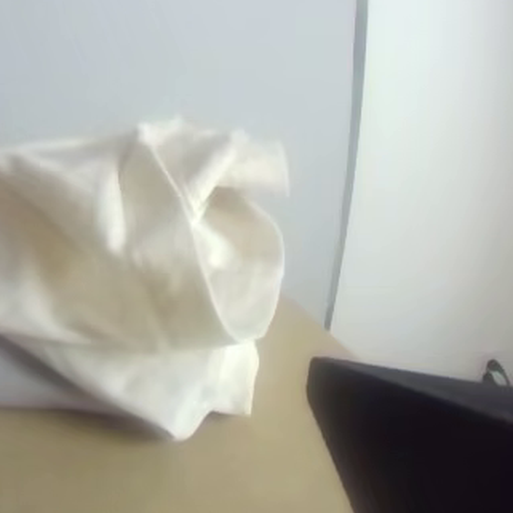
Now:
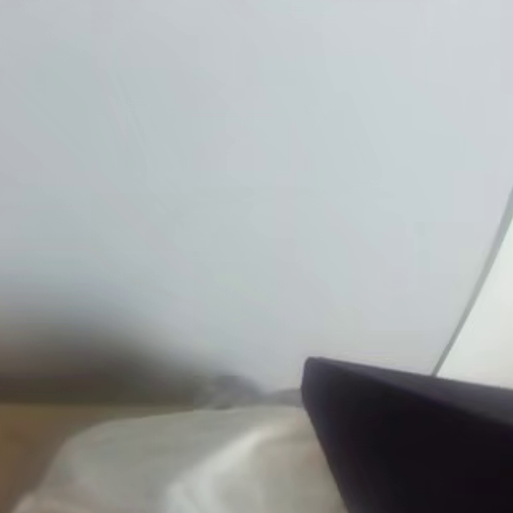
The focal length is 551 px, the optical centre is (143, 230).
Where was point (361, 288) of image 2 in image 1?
hidden
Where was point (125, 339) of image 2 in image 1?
hidden
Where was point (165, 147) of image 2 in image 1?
[14, 24]
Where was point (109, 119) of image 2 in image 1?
out of view
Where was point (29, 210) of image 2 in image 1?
out of view
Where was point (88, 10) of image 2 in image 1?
out of view
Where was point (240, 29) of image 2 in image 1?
out of view
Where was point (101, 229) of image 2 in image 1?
out of view
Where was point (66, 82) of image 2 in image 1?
out of view
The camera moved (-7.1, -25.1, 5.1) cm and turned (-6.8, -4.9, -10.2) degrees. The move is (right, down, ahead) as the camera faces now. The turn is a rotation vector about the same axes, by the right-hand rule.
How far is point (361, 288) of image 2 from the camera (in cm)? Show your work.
Same point in image 1: hidden, so can't triangulate
Depth ≈ 65.1 cm
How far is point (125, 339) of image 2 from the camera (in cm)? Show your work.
Same point in image 1: hidden, so can't triangulate
Depth ≈ 63.6 cm
